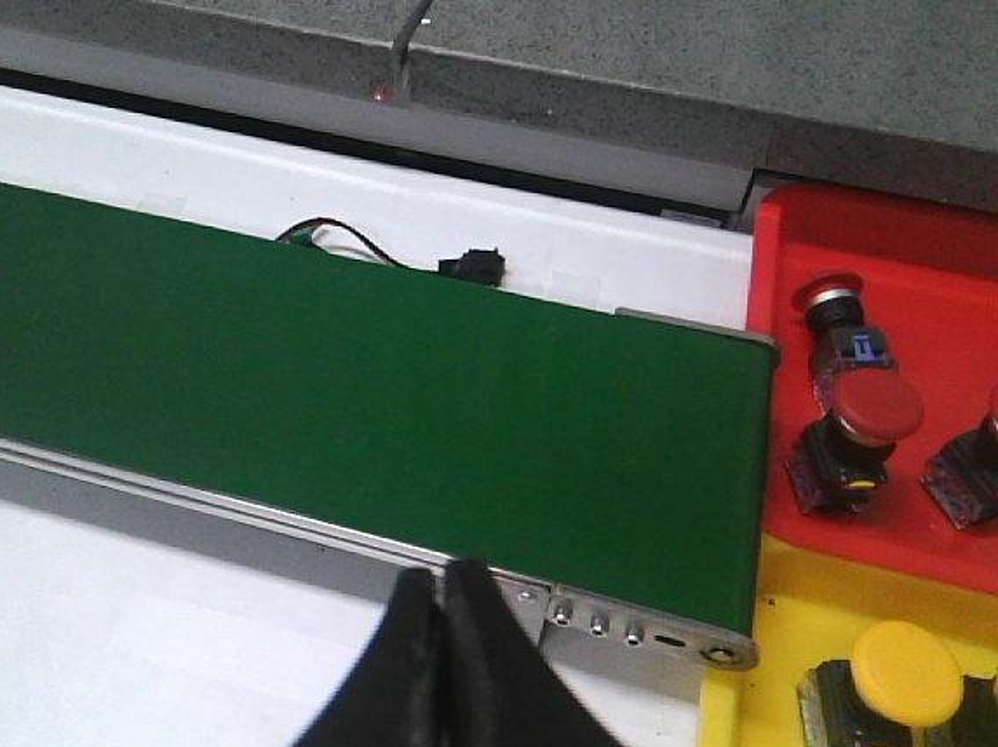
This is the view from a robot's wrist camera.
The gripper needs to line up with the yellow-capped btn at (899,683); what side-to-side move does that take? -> Around 161 millimetres to the right.
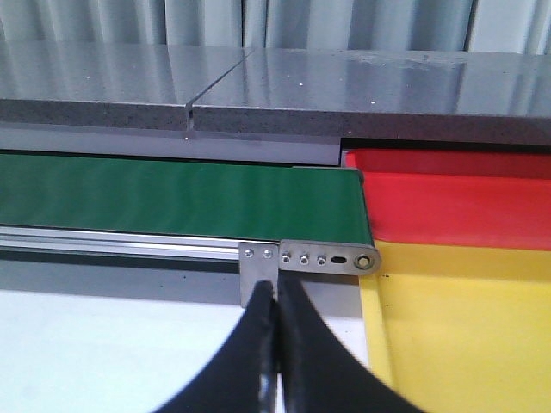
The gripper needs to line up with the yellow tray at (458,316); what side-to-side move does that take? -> Around 152 millimetres to the right.
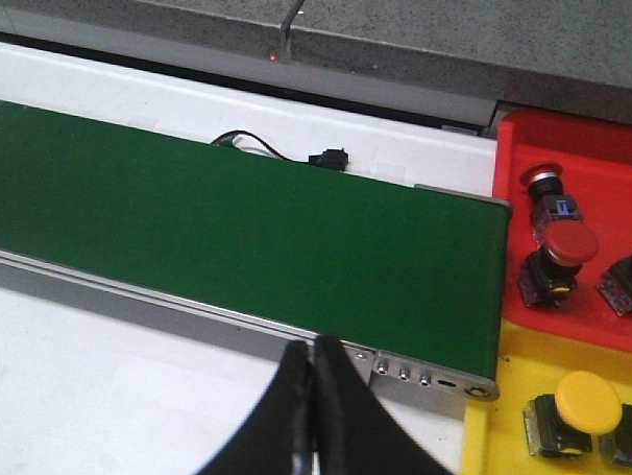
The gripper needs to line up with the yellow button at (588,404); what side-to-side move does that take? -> Around 162 millimetres to the right.
